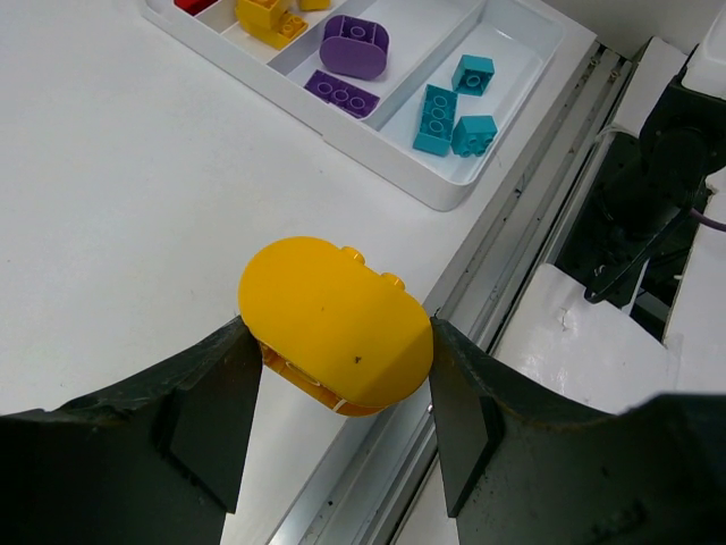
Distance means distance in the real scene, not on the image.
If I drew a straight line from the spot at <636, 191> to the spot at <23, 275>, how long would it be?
47.8 cm

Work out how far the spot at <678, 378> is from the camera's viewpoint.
37.7 cm

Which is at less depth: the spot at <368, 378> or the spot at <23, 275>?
the spot at <368, 378>

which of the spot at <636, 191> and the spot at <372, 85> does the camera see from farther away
the spot at <372, 85>

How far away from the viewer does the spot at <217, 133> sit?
38.5 cm

